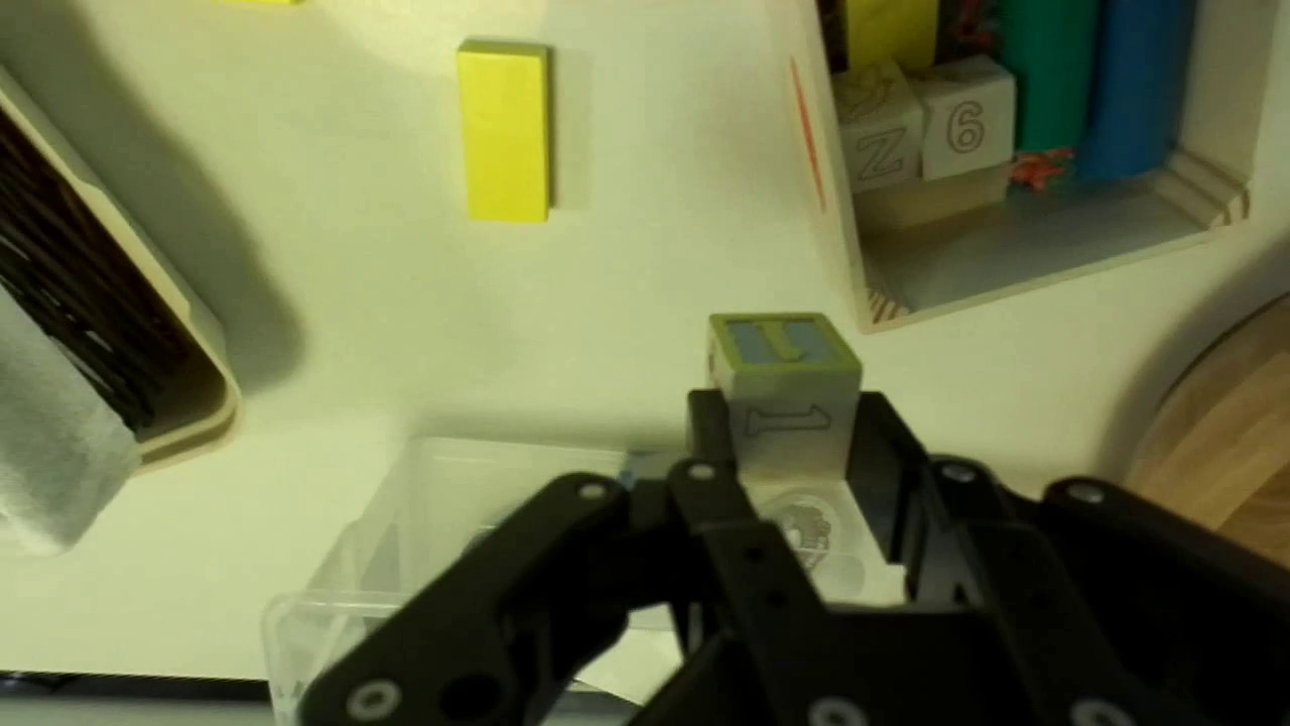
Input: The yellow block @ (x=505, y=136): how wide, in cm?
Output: Around 3.1 cm, I'd say.
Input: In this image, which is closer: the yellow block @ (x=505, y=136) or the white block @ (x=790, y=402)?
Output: The white block is closer.
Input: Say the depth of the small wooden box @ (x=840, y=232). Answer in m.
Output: Approximately 0.235 m.
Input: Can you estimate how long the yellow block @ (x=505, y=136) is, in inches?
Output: I'd put the yellow block @ (x=505, y=136) at 2.4 in.
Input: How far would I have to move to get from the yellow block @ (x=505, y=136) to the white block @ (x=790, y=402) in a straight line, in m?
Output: Around 0.156 m, point to point.
